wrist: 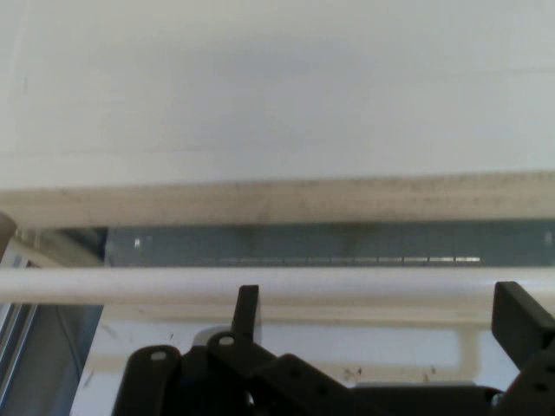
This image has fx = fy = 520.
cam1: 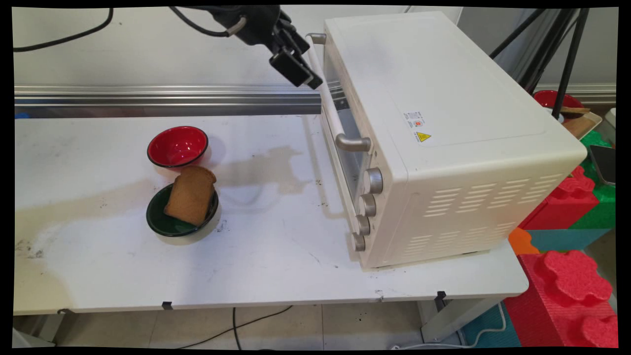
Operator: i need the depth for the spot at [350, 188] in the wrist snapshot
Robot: 10.4 in
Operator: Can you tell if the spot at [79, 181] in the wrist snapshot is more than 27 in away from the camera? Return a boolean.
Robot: false
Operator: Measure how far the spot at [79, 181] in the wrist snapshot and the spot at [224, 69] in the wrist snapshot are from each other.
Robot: 4.0 in
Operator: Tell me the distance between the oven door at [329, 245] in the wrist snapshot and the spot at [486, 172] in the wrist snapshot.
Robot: 11.9 in
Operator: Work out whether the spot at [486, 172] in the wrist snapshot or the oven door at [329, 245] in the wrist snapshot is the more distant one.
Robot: the oven door at [329, 245] in the wrist snapshot
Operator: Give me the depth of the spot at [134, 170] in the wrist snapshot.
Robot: 11.1 in
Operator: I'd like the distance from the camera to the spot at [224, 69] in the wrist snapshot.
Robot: 11.8 in
